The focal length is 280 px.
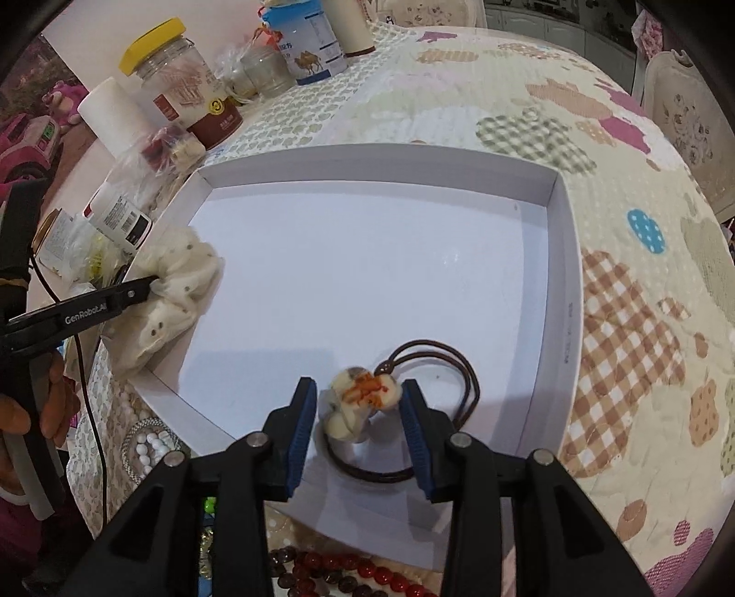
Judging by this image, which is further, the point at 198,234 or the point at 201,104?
the point at 201,104

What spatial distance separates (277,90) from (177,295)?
459 mm

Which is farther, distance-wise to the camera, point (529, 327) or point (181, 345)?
point (181, 345)

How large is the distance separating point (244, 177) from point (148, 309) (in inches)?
6.26

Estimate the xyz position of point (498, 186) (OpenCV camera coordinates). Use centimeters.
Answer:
(9.4, -8.3, 15.3)

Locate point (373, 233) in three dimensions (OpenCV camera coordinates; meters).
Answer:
(0.012, -0.051, 0.173)

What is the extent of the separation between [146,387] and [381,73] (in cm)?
48.4

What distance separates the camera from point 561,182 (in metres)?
0.12

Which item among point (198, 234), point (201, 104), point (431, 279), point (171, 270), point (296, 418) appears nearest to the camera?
point (296, 418)

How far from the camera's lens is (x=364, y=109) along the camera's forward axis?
259 millimetres

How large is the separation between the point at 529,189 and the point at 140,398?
33.9 centimetres

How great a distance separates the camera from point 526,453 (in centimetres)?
9.4

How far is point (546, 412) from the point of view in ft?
0.30

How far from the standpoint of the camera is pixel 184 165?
305 millimetres

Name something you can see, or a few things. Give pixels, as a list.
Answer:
- red bead bracelet [367, 568]

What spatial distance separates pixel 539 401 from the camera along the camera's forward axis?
0.10 meters

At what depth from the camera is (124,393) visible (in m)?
0.20

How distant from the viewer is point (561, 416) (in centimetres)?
8.0
